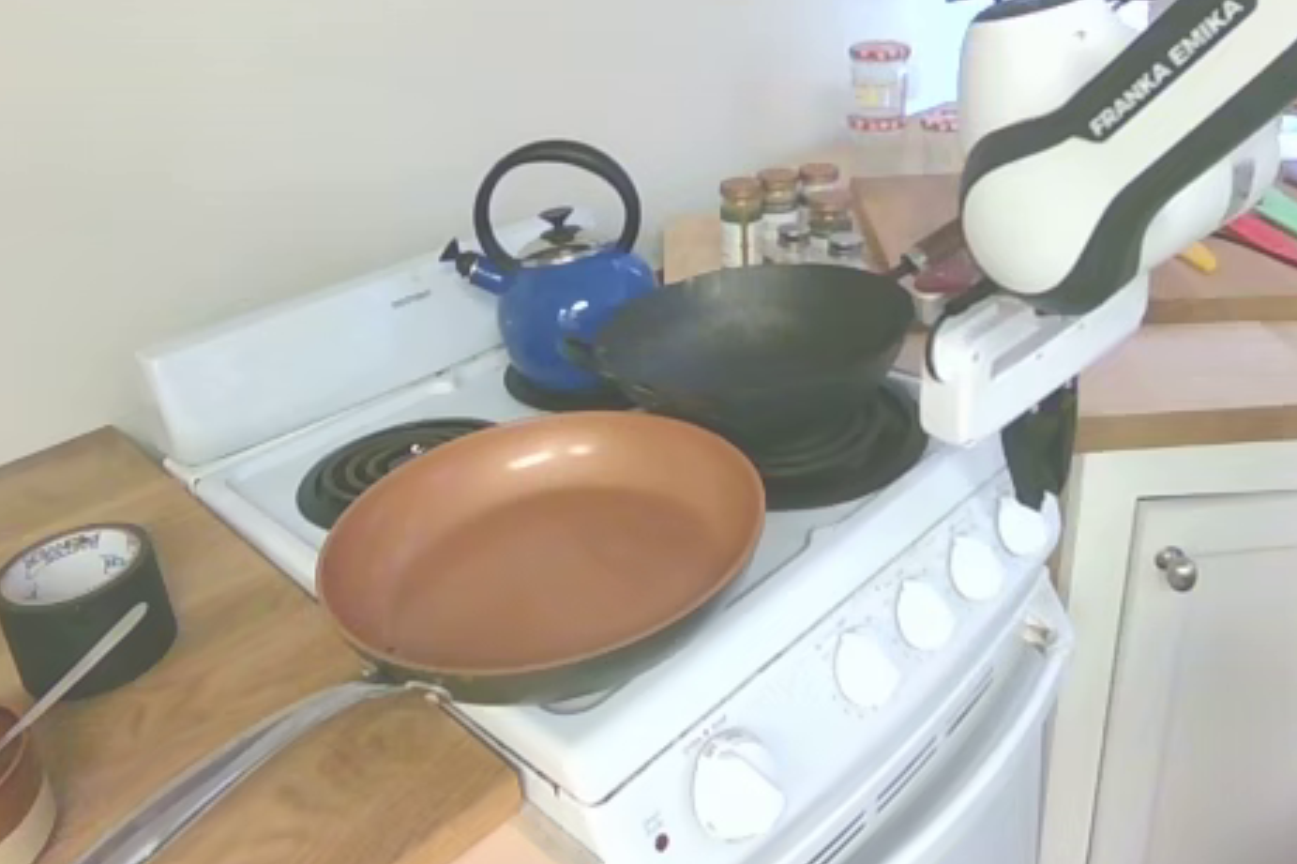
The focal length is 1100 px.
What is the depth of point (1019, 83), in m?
0.61
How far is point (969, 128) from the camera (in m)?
0.65
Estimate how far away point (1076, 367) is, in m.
0.73
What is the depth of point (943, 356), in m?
0.66
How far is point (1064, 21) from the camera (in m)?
0.59
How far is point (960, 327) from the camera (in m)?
0.66
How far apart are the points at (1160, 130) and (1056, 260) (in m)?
0.08
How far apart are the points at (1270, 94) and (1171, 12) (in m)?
0.05
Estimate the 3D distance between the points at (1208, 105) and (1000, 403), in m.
0.28
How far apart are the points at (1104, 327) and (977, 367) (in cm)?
13.2
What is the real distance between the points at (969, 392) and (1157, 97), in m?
0.24
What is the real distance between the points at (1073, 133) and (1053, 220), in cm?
4.1
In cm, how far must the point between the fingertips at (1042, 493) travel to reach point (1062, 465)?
2.8
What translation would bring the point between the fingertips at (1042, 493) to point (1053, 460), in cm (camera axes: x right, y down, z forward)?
0.3, -2.6, -1.2
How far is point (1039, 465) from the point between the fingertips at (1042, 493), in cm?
4.4
